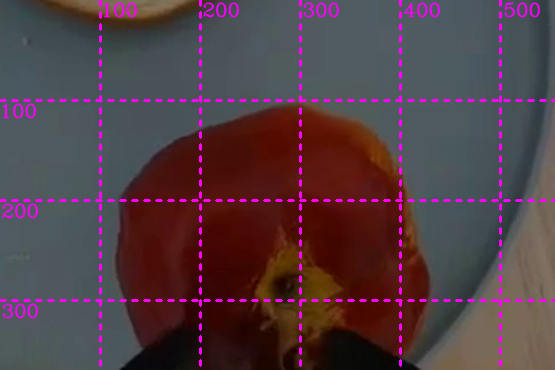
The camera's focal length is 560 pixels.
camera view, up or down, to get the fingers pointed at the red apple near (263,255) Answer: Up.
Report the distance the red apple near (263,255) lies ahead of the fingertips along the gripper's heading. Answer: About 0.7 cm.
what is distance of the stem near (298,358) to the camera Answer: About 11.5 cm.
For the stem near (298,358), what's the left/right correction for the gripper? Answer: Right: 0.7 cm.
